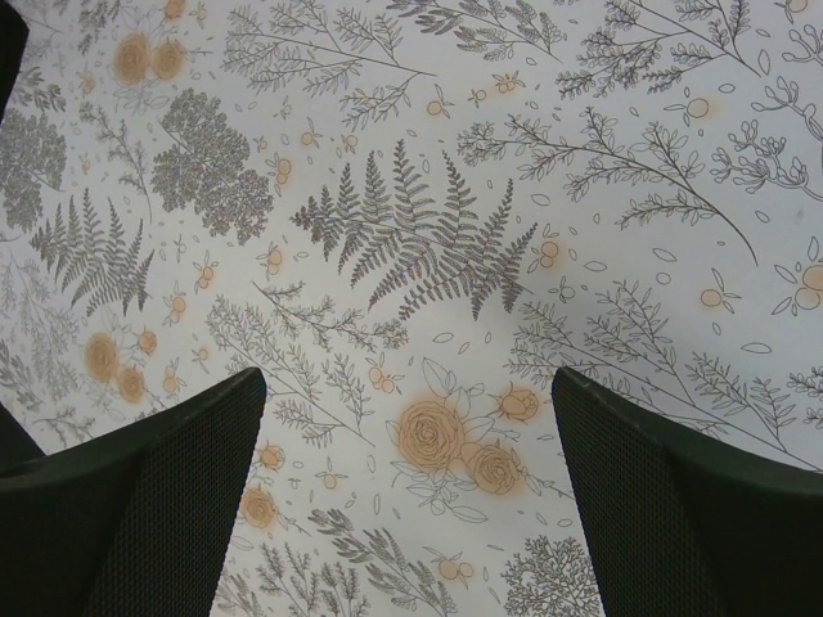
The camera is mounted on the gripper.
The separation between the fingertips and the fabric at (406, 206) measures 17 cm.
